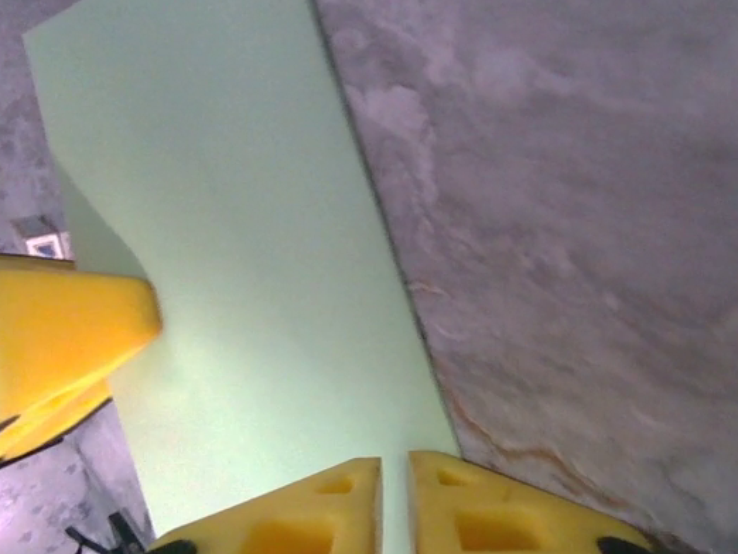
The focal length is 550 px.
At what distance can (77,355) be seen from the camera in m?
0.13

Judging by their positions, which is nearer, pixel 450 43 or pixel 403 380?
pixel 450 43

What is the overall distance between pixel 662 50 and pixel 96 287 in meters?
0.13

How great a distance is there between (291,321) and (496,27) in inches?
2.63

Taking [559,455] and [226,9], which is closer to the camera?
[559,455]

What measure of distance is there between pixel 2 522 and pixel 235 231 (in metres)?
0.75

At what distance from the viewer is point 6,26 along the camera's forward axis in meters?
0.30

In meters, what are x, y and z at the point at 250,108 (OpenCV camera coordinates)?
(-0.022, -0.032, 0.104)

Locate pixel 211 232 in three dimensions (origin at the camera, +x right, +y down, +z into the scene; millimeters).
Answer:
(-34, -10, 120)

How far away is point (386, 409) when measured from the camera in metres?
0.10

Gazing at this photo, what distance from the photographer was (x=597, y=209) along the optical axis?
57 mm

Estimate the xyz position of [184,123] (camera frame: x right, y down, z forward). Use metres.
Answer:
(-0.040, -0.033, 0.119)

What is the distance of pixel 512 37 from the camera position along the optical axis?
0.06m

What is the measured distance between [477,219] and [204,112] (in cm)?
7.0

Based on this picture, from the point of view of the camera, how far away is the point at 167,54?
119 mm

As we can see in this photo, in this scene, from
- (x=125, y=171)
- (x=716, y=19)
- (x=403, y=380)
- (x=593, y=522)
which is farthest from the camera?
(x=125, y=171)

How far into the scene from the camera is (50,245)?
1.132 ft

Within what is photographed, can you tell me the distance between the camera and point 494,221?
0.07 m

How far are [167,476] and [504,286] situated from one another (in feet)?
0.40

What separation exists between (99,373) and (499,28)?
119 millimetres

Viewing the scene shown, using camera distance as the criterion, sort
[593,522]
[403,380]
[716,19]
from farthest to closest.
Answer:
1. [403,380]
2. [593,522]
3. [716,19]

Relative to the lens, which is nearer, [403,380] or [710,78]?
[710,78]

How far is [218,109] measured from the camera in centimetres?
11.1
